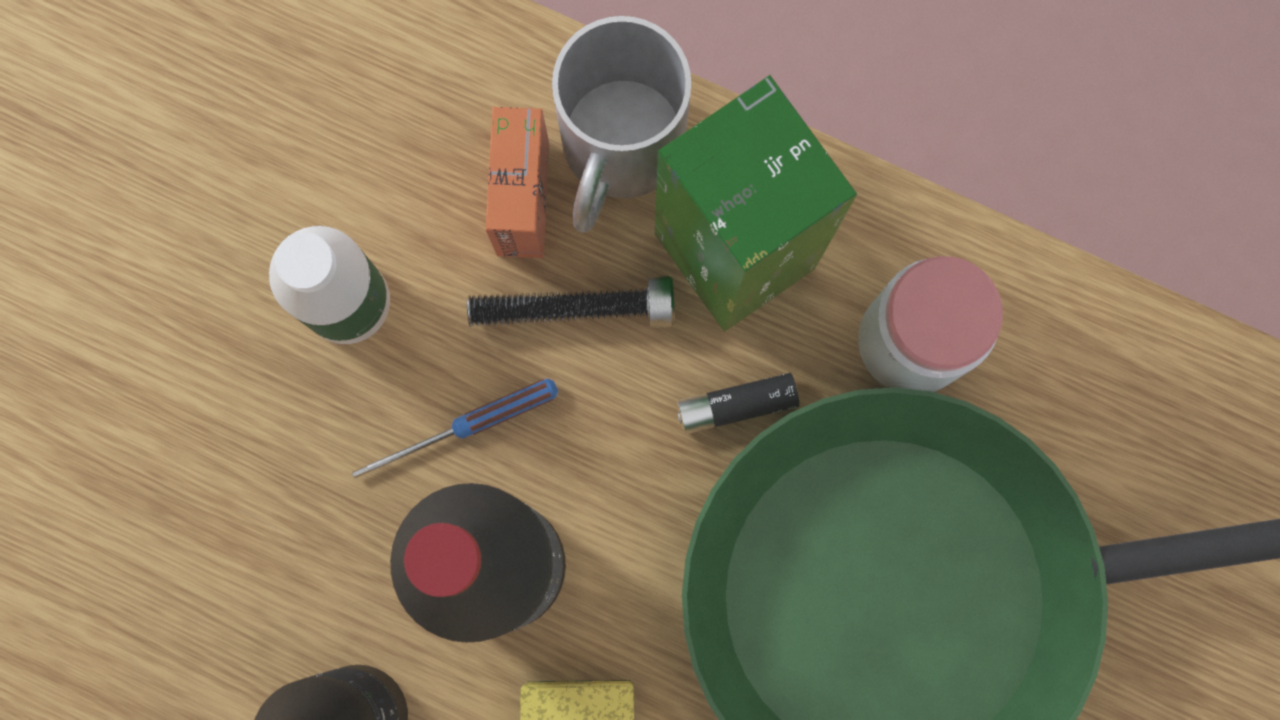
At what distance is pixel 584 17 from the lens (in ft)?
5.819

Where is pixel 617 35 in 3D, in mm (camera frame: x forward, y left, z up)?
(924, 13, 182)

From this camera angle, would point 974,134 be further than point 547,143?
Yes

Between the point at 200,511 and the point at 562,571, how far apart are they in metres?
0.223

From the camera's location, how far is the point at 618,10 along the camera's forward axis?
177.5 centimetres

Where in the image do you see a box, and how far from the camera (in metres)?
(748, 202), 0.800 metres

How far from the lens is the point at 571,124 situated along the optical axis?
35.19 inches

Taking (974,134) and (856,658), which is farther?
(974,134)

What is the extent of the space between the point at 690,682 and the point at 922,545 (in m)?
0.159

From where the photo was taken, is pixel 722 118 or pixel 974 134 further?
pixel 974 134

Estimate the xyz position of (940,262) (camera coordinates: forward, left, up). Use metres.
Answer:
(0.885, -0.161, 0.052)

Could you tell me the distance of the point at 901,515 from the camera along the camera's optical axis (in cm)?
97.4

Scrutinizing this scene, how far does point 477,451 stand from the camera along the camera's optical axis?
3.226 ft

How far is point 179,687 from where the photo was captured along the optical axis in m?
0.965

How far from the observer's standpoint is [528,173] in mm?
926

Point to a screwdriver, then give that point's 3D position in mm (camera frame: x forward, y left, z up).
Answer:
(480, 419), at (973, 94, -35)

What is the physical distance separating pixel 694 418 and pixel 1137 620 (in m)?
0.287

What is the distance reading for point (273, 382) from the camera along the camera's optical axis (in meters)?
0.989

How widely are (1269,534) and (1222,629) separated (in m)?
0.082
